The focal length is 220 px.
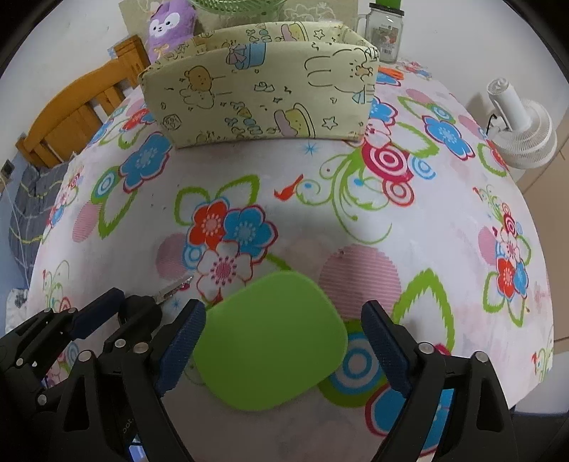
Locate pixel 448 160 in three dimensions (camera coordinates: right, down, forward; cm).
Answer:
(18.3, -9.1, 17.7)

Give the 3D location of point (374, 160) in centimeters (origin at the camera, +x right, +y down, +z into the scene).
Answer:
(8.4, -7.6, 17.8)

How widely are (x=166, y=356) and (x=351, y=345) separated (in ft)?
0.338

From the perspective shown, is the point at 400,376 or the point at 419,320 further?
the point at 419,320

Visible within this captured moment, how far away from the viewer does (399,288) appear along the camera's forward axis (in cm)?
13.1

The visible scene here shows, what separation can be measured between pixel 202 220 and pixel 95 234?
0.137 m

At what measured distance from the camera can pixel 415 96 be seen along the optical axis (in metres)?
0.237

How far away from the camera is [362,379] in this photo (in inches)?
4.31

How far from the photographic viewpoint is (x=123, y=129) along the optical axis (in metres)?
0.253

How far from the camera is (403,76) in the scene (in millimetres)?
270

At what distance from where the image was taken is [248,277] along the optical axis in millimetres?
142

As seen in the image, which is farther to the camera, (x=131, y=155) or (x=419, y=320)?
(x=131, y=155)

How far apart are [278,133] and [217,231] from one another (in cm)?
10.5

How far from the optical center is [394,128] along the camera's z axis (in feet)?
0.648

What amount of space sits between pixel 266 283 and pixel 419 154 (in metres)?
0.196

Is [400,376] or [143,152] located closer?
[400,376]

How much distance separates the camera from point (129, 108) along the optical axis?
0.290 m
